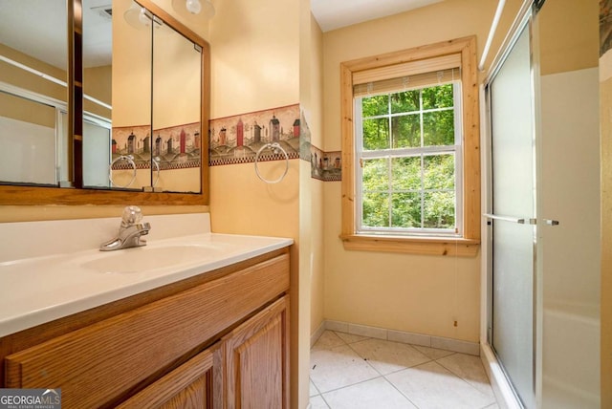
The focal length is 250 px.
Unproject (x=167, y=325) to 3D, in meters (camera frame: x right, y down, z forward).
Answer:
(-0.31, 0.27, 0.58)

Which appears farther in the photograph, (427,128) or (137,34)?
(427,128)

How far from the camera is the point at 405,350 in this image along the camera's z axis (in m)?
1.88

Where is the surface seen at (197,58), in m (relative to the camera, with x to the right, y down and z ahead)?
(-0.56, -0.75, 1.31)

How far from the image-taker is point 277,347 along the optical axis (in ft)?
3.37

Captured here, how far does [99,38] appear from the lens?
95cm

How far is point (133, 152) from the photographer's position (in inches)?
42.6

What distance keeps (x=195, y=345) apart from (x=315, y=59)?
2.07m

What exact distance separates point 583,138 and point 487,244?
76cm

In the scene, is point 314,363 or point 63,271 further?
point 314,363

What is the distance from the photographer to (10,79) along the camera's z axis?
0.74 metres

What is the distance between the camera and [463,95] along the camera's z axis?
1.84 metres

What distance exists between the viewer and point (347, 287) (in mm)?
2135

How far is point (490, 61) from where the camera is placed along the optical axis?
5.70 ft

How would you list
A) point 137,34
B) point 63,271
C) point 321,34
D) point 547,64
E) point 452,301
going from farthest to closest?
point 321,34
point 452,301
point 547,64
point 137,34
point 63,271

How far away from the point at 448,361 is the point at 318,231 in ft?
4.15

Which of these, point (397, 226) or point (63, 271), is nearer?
point (63, 271)

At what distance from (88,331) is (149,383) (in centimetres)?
20

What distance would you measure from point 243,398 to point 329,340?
4.43 ft

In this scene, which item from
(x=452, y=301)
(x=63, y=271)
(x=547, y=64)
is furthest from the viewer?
(x=452, y=301)

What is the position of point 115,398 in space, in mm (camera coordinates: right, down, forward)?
(-361, 368, 482)

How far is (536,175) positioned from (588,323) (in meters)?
0.81

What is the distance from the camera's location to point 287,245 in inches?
43.4
